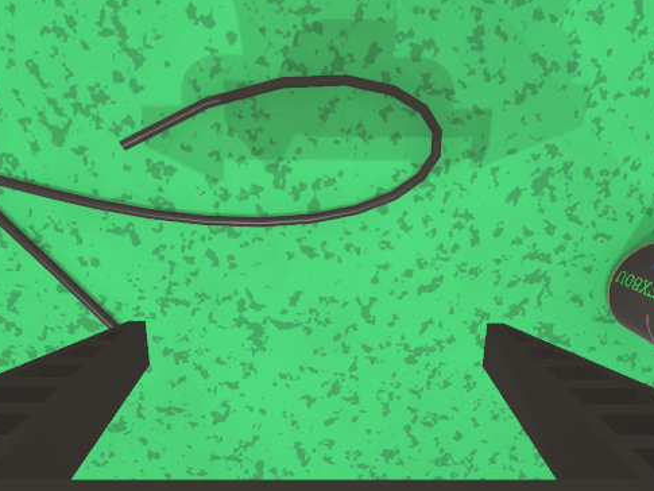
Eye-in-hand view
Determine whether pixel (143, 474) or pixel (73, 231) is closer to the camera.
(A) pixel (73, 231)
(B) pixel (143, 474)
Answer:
A
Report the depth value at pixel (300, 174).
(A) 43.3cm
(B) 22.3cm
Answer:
B
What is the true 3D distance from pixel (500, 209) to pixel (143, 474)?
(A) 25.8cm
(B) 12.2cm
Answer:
A
